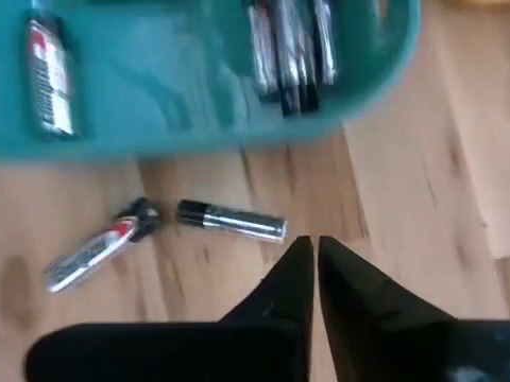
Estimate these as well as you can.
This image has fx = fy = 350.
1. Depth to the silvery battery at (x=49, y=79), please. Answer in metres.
0.143 metres
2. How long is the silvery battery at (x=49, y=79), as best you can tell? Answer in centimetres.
4.9 centimetres
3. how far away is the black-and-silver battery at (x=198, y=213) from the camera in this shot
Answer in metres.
0.140 metres
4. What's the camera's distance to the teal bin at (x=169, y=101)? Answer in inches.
5.9 inches
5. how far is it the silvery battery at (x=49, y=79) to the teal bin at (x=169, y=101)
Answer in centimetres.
4.9 centimetres
